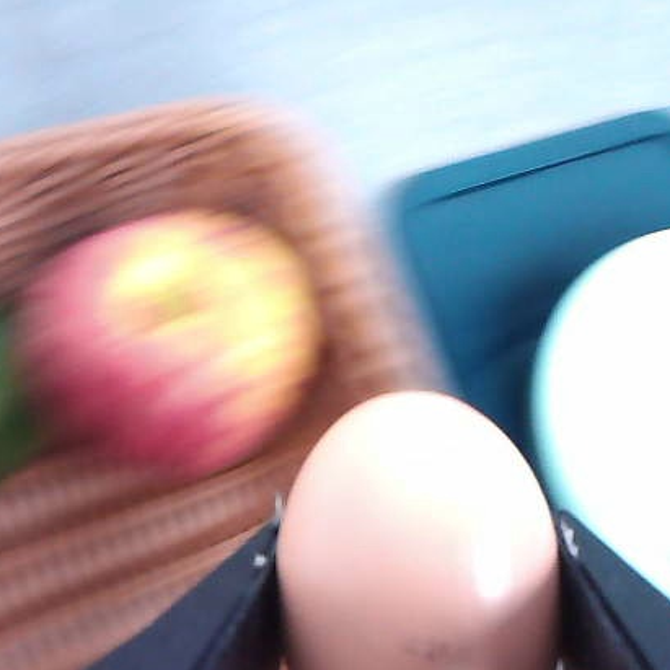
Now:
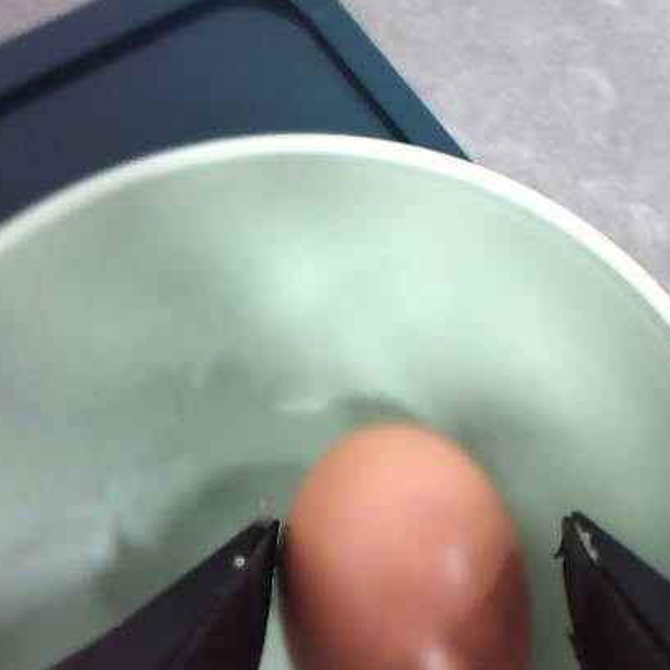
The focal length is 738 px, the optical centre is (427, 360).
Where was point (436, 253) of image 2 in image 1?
out of view
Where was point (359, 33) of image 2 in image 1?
out of view
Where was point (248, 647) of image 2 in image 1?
on the gripper
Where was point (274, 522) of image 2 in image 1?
on the gripper
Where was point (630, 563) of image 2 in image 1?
on the gripper
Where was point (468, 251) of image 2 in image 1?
out of view
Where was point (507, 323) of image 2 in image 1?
out of view
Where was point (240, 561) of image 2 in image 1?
on the gripper
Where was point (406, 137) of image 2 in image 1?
out of view
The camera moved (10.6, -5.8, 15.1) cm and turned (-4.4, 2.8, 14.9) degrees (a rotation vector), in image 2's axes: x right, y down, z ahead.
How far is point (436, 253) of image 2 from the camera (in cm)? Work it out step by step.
In image 1: out of view, so can't triangulate
Depth by eye ≈ 13.3 cm
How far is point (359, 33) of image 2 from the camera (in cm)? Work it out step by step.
In image 1: out of view, so can't triangulate
Depth by eye ≈ 18.9 cm
